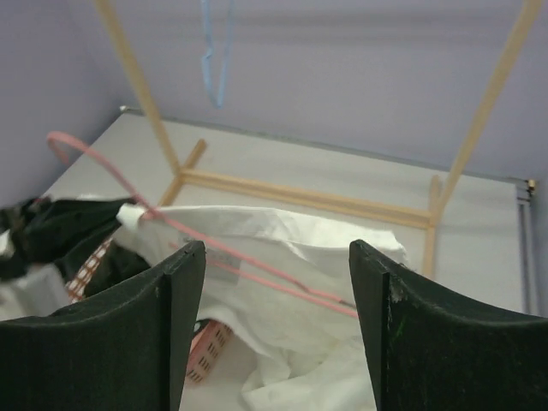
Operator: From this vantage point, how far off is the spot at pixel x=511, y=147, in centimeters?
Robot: It's roughly 72.4 cm from the lens.
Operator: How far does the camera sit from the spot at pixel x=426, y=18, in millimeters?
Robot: Roughly 601 mm.
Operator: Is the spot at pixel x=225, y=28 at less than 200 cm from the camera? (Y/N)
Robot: Y
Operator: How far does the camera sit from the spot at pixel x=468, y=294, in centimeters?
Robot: Roughly 60.8 cm from the viewpoint.
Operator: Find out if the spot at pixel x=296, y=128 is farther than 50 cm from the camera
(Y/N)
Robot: Y
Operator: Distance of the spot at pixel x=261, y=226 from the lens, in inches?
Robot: Depth: 14.4 in.
